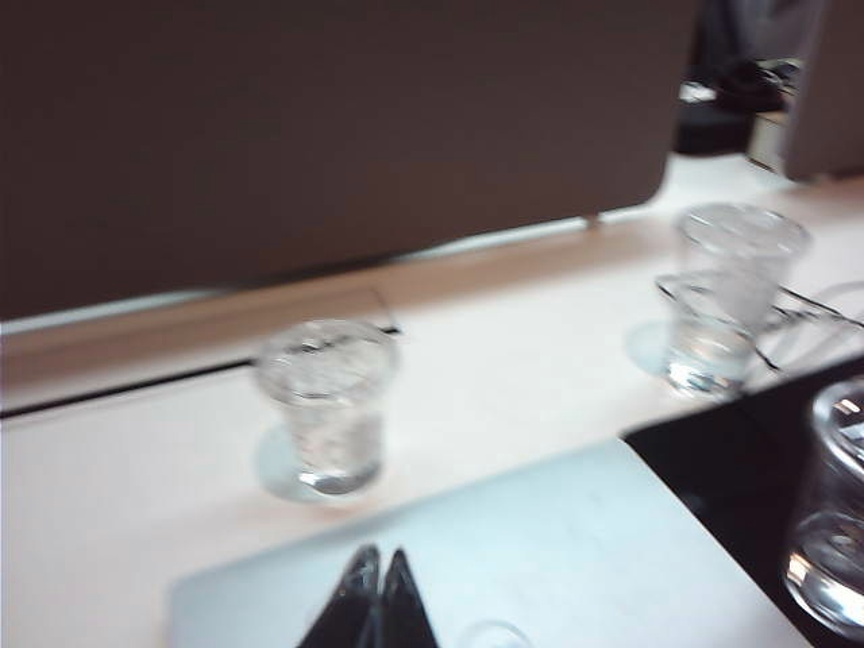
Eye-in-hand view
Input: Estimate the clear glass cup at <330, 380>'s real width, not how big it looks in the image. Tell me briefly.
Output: Just about 7.2 cm.
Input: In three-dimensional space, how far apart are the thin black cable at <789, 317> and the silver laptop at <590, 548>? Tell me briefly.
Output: Roughly 39.6 cm.
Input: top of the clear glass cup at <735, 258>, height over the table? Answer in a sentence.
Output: Its top is 15.2 cm up.
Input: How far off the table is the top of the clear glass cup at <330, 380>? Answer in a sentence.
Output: Its top is 11.1 cm up.
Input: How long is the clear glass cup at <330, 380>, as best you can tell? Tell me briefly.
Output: Best guess, 12.3 cm.
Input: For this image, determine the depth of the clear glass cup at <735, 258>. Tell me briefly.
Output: Somewhere near 45.2 cm.
